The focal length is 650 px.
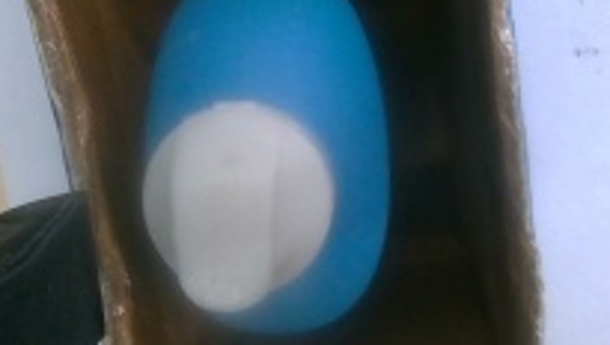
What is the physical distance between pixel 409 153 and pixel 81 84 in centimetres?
18.0

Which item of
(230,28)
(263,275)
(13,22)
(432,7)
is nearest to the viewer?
(263,275)

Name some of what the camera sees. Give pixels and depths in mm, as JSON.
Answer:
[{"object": "white cap", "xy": [239, 206], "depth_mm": 100}]

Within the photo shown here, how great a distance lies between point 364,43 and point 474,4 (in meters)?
0.027

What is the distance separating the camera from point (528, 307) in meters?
0.136

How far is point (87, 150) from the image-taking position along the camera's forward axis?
14.5 centimetres

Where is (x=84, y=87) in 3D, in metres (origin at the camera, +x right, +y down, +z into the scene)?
(-0.049, -0.019, 0.147)

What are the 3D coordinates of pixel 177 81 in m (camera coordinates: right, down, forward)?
(-0.024, -0.017, 0.124)

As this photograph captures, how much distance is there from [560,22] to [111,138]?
0.209 m

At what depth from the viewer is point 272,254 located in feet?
0.332

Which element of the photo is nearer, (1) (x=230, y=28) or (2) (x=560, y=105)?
(1) (x=230, y=28)

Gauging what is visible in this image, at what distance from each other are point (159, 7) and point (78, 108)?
0.073m

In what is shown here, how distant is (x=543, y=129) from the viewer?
288 mm

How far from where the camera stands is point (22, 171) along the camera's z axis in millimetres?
327

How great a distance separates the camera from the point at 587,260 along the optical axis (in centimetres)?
29.4

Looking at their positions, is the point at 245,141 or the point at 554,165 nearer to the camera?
the point at 245,141

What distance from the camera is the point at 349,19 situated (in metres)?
0.136

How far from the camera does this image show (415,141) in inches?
11.58
